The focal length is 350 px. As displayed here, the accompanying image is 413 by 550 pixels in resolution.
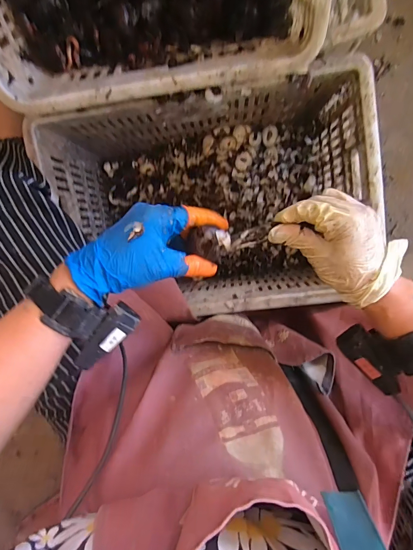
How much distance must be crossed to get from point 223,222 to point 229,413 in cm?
19.2

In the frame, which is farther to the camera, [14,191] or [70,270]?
[14,191]

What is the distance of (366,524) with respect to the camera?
20.3 cm

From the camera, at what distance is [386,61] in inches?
27.09

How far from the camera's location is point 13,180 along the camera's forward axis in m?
0.429

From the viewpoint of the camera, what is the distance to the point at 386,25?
67.9 centimetres

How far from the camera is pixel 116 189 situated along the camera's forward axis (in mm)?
735

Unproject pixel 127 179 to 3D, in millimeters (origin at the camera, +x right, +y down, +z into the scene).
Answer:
(-164, -198, 722)

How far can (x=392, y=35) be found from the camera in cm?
68.1

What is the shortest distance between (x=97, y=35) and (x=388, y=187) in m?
0.602

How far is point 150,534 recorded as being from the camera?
20.5 centimetres

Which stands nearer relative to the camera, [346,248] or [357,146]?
[346,248]

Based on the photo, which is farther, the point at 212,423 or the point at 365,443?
the point at 365,443

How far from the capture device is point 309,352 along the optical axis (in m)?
0.439

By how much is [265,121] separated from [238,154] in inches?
2.84

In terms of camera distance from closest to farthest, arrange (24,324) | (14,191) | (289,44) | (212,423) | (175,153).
(24,324)
(212,423)
(289,44)
(14,191)
(175,153)

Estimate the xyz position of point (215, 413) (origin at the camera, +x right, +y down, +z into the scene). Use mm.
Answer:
(9, 135, 339)

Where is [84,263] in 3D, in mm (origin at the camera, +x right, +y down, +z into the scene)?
(-107, -10, 304)

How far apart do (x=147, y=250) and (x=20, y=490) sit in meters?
0.992

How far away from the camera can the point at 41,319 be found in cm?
29.0

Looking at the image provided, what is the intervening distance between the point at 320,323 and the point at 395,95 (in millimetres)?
523

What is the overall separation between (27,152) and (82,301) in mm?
301

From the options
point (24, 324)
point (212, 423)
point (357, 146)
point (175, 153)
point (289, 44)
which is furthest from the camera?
point (175, 153)
